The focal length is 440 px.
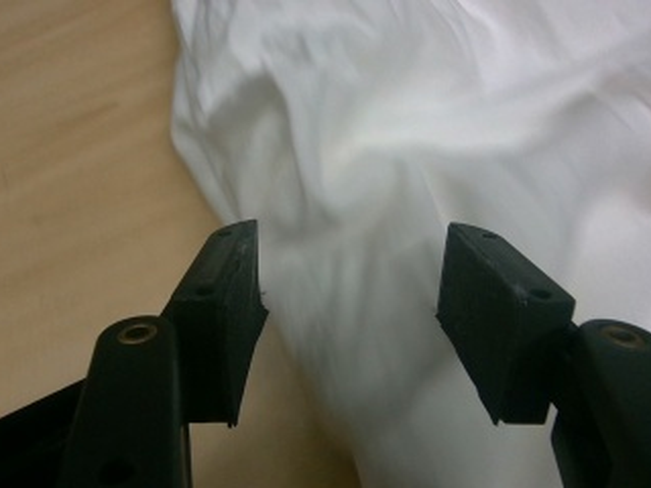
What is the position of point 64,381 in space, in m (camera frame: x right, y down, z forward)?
(-0.097, 0.051, 0.159)

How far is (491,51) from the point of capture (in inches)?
8.89

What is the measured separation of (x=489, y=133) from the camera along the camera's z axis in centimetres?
20.1

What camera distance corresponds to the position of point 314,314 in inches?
6.52

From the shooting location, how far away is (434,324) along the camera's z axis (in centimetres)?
16.1

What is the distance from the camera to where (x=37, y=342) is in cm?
16.7

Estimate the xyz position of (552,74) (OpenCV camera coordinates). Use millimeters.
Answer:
(110, -83, 217)

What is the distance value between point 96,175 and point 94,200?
0.014 metres

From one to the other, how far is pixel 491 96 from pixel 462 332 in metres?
0.154

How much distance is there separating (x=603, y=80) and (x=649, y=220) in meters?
0.078

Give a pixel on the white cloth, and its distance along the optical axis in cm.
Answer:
[448,120], 20.5 cm

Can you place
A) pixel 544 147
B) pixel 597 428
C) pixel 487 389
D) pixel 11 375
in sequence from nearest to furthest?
1. pixel 597 428
2. pixel 487 389
3. pixel 11 375
4. pixel 544 147

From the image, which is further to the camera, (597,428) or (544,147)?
(544,147)

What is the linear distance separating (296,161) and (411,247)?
6.1cm

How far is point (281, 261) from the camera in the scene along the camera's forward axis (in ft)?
0.579

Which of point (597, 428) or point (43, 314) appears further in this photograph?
point (43, 314)

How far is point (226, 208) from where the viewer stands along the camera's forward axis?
0.189 meters

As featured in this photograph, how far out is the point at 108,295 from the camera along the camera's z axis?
17.4 cm
